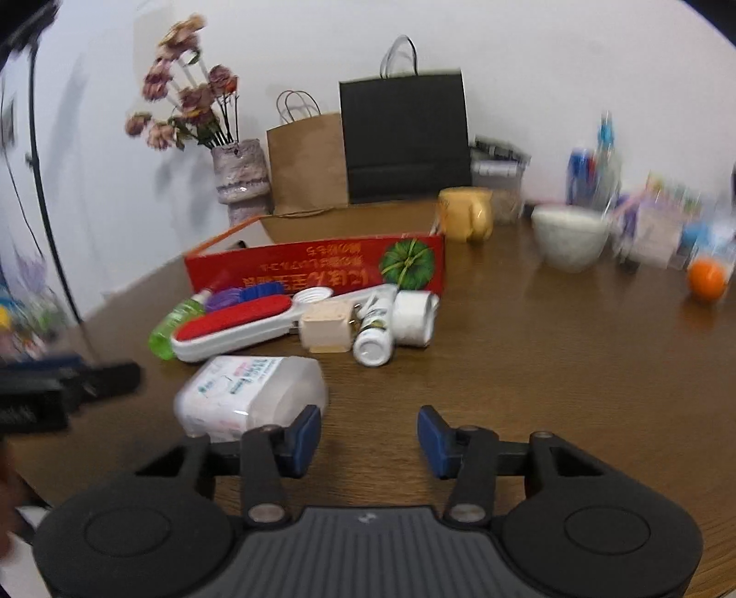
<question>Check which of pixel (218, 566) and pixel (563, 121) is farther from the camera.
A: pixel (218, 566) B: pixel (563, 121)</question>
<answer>B</answer>
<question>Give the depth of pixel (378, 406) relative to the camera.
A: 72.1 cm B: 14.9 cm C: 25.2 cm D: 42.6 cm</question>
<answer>C</answer>
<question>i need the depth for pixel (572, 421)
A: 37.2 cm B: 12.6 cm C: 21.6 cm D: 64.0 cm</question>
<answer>C</answer>
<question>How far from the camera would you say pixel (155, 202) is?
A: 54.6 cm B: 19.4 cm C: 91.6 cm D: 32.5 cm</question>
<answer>C</answer>
